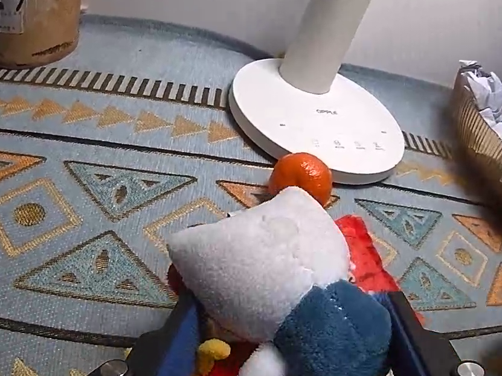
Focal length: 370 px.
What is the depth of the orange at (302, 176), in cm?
22.6
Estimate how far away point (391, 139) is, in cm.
31.5
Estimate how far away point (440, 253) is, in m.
0.266
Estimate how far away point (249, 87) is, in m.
0.293
